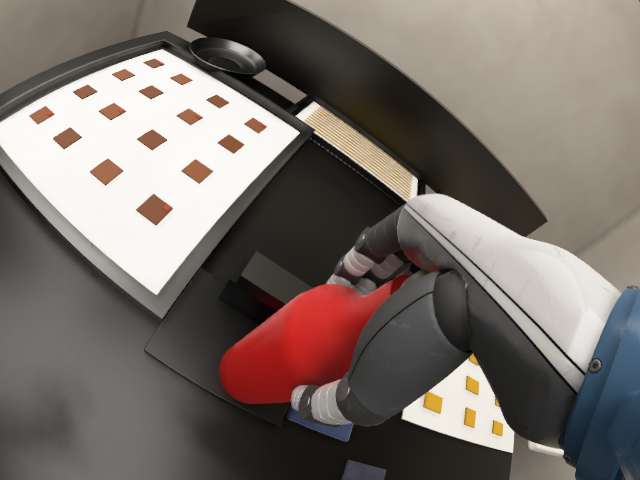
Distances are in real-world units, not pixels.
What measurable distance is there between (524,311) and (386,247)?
0.134 meters

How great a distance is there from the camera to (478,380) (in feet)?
2.106

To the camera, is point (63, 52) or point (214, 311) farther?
point (63, 52)

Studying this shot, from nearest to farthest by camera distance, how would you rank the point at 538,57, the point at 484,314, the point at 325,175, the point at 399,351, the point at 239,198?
the point at 484,314, the point at 399,351, the point at 239,198, the point at 325,175, the point at 538,57

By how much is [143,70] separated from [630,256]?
2818 millimetres

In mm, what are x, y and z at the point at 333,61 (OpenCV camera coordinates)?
(47, -624, 886)

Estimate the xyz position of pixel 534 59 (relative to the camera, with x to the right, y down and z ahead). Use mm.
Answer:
(1196, -1006, 1087)

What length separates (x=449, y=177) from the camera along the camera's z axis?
1039 mm

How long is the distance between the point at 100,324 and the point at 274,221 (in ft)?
1.262

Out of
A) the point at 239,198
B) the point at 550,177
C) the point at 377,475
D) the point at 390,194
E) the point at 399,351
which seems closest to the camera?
the point at 399,351

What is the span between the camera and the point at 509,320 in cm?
6.8

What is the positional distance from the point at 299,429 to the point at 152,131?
0.635 metres

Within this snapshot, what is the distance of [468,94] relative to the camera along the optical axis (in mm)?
1388

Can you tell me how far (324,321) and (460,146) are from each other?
3.255 ft

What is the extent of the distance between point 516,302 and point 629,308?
3.5cm

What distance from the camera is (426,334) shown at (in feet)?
0.306

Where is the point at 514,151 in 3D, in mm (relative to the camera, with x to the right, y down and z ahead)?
(1225, -557, 1492)

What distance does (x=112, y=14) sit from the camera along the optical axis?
4.190 feet

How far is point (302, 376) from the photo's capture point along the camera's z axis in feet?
0.614

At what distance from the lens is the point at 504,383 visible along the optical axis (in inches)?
2.61

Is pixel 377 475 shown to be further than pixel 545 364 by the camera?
Yes

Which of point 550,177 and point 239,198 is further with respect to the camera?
point 550,177

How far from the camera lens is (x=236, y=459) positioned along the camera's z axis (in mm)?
318
